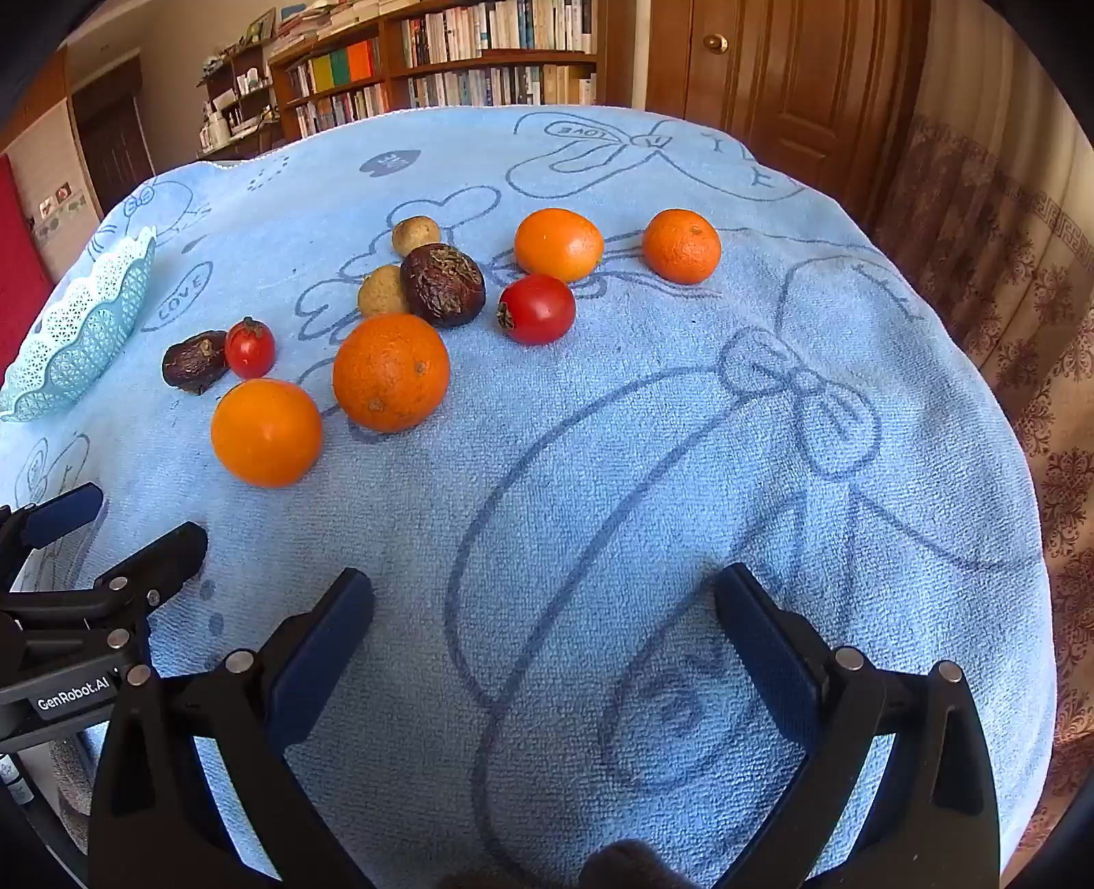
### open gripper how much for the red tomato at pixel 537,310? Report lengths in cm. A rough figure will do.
That'd be about 3 centimetres.

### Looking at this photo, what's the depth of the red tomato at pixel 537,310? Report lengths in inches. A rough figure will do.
Around 6 inches.

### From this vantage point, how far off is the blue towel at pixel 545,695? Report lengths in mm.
It's roughly 92 millimetres from the lens.

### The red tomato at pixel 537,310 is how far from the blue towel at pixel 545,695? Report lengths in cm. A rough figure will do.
Around 13 centimetres, point to point.

